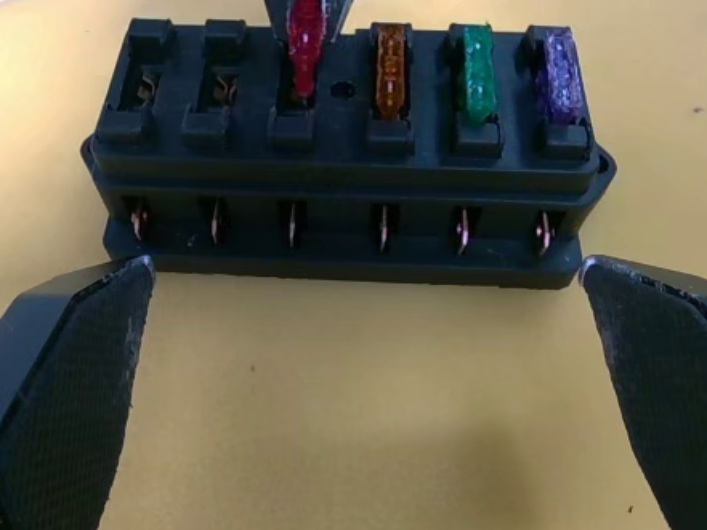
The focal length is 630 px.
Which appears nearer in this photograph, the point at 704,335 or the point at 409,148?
the point at 704,335

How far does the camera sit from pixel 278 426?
0.119 meters

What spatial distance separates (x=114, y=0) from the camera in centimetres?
17.1

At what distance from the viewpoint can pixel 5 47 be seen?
0.532 ft

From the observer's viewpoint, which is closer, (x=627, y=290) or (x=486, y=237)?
(x=627, y=290)

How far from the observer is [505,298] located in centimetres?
13.3

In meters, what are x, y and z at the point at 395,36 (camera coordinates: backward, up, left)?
(-0.122, 0.045, -0.008)

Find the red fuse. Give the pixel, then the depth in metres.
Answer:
(303, 26), 0.105 metres

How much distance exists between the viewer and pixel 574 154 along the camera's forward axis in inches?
4.49

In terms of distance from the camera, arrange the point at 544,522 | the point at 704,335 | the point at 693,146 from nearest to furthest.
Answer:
the point at 704,335
the point at 544,522
the point at 693,146

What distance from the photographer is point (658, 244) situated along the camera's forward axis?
0.140m

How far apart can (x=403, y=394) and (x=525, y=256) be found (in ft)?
0.119

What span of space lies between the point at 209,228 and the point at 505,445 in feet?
0.228

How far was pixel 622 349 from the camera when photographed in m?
0.094

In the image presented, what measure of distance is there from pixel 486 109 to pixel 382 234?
3.1cm

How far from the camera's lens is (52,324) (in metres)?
0.067

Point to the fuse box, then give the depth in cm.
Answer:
[347, 149], 11.4 cm

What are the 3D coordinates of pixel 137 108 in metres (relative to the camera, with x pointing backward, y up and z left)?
(-0.117, 0.030, 0.042)

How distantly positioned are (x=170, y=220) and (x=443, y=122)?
0.057m
